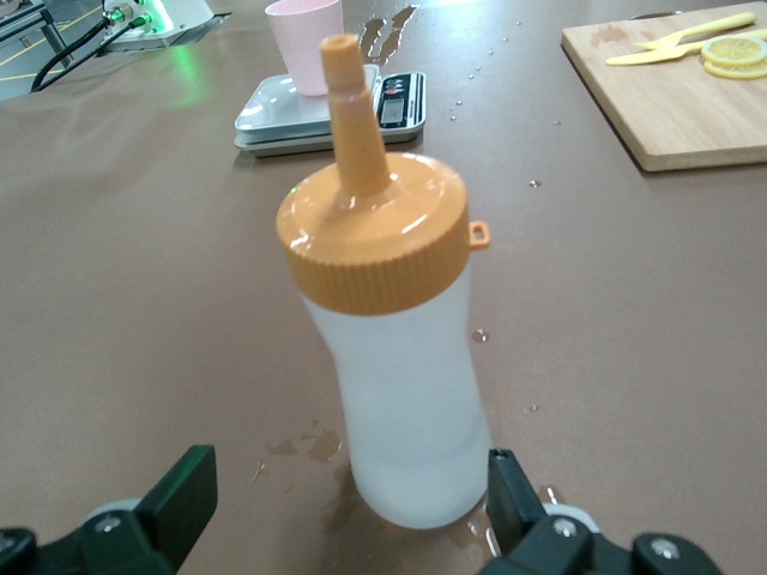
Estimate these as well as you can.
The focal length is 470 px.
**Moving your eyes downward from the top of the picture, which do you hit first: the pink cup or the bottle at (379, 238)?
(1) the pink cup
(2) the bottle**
1

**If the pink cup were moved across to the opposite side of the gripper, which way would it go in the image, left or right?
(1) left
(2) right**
2

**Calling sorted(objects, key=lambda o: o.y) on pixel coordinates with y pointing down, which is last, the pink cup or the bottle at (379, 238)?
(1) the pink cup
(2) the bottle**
2

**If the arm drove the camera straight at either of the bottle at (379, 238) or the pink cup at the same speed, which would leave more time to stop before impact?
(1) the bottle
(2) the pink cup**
2

